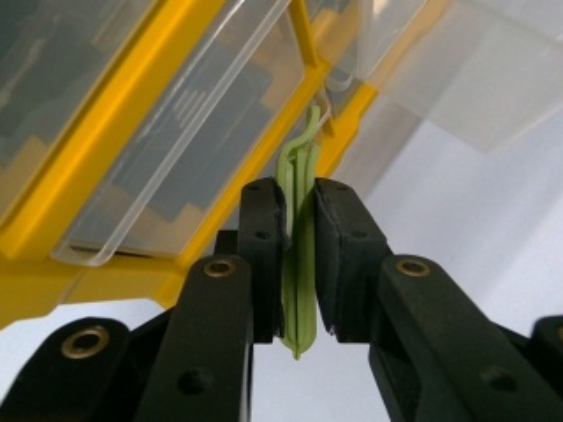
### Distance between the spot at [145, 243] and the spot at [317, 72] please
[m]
0.115

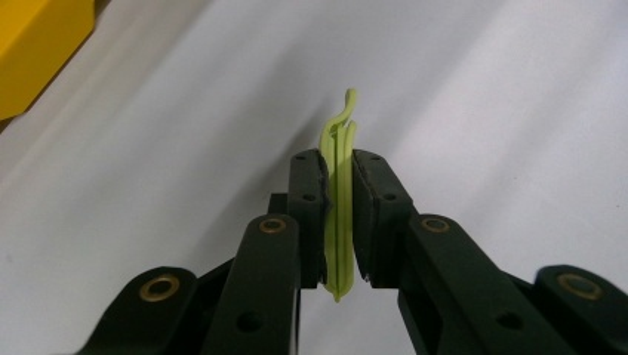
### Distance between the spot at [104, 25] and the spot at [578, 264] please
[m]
0.224

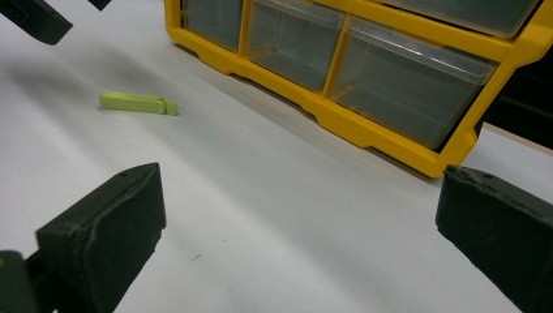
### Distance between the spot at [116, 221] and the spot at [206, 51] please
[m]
0.331

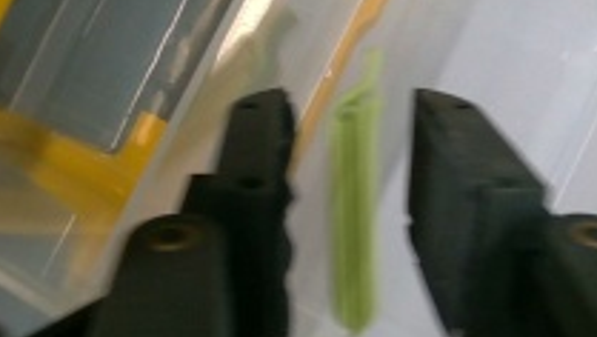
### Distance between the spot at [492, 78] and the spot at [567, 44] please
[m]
0.035

